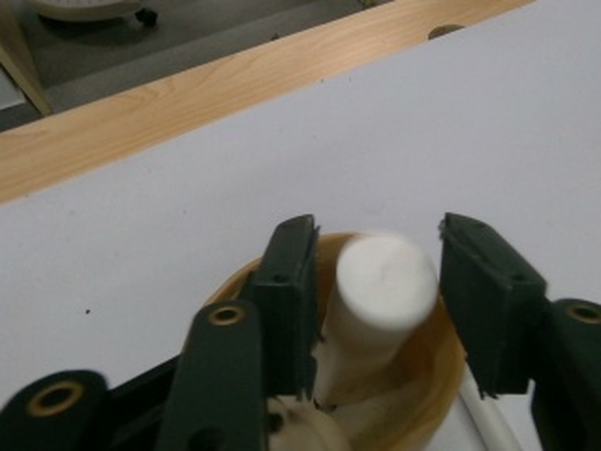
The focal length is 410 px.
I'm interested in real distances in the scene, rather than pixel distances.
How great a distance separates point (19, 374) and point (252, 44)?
4.741ft

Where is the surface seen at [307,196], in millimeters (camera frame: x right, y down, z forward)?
(4, -17, 237)

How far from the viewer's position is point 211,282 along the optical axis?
0.211 m

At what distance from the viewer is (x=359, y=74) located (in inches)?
11.76

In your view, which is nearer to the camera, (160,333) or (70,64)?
(160,333)

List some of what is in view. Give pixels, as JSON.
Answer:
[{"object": "white peg", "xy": [380, 297]}]

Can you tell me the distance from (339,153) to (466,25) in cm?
22.1

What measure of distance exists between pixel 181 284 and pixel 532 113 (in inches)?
9.73

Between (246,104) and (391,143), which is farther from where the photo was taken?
(246,104)

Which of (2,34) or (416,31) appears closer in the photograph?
(416,31)

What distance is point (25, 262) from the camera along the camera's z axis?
0.227m

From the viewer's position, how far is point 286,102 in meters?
0.285

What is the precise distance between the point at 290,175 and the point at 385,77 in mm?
114

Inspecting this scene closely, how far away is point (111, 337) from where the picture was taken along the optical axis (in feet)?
0.652

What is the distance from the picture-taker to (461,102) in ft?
0.900

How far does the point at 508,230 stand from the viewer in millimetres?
213

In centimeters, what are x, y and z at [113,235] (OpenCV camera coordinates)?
(-10.1, 0.6, 23.2)

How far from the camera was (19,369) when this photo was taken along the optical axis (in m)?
0.194
